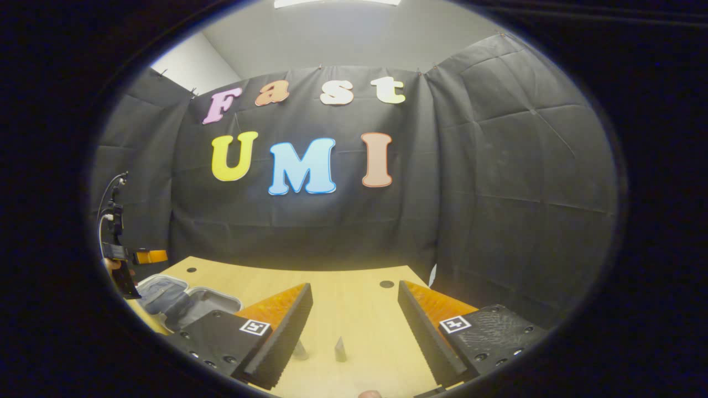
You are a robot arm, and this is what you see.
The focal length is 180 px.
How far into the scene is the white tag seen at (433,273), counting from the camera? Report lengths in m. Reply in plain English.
Roughly 0.887 metres from the viewpoint.
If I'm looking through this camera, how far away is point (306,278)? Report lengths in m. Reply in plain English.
Roughly 0.622 metres from the viewpoint.
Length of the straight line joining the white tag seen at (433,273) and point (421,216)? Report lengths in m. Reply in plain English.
About 0.385 metres apart.
